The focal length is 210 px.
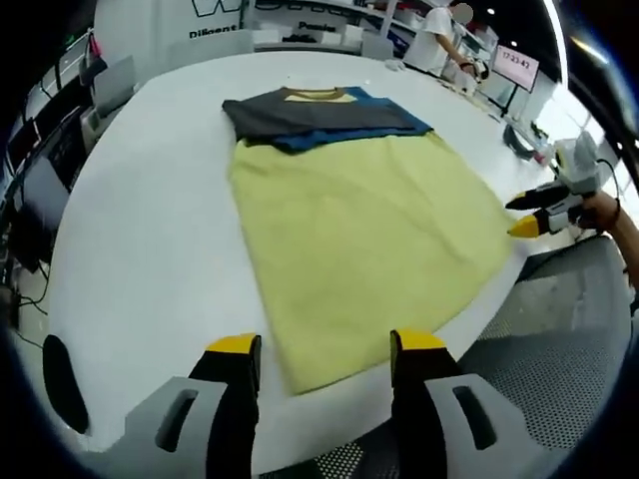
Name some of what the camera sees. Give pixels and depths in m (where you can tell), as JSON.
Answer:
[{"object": "large white table", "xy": [140, 249]}, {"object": "yellow garment", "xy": [364, 239], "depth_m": 0.172}, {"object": "screen", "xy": [518, 68]}]

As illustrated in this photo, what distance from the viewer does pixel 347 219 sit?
181 mm

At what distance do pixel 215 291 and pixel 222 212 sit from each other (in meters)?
0.071

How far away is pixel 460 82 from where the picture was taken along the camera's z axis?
1.290 meters

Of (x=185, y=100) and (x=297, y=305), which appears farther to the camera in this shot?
(x=185, y=100)

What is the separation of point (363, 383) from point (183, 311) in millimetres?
132

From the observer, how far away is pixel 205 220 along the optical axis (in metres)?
0.159

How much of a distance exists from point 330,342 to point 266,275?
0.064 m

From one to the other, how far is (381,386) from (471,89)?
89.97 inches

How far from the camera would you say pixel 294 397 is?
10.3 centimetres

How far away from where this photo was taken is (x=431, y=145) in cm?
29.7

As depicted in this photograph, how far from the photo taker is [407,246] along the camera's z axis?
0.577 ft

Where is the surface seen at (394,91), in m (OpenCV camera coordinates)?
(0.198, -0.417, 0.466)

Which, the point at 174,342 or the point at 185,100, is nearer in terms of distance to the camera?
the point at 174,342

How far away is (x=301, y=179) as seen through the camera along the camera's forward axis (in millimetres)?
198

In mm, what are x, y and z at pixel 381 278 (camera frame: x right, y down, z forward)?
(44, 30, 156)

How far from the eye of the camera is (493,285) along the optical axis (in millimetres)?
169

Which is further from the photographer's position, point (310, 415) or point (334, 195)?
point (334, 195)
